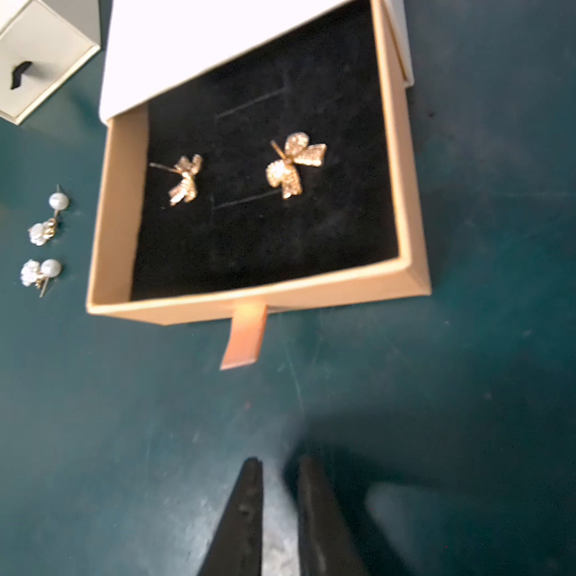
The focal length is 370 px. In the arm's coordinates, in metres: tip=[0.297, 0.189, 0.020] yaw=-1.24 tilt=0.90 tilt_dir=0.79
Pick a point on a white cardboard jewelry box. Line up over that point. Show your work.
White cardboard jewelry box: at (237, 19)
Spot straight below the gripper: (286, 477)
Error right in the image ≈ 0.005 m (measured parallel to the ground, though from here the point appears left of the landing spot)
Error up in the image ≈ 0.113 m
Image right, in the arm's axes = (cos(yaw), sin(yaw)) = (cos(-1.24), sin(-1.24)) = (0.325, -0.946)
Image up, in the arm's axes = (-sin(yaw), cos(yaw)) = (0.946, 0.325)
Move = error right × image right + error up × image up = 0.005 × (0.325, -0.946) + 0.113 × (0.946, 0.325) = (0.109, 0.032) m
Goal = tip + move = (0.297, 0.189) + (0.109, 0.032) = (0.406, 0.221) m
Distance to move = √(0.109² + 0.032²) = 0.114 m
Lined up to begin with (within 0.02 m)? 0.114 ≥ 0.02, so no
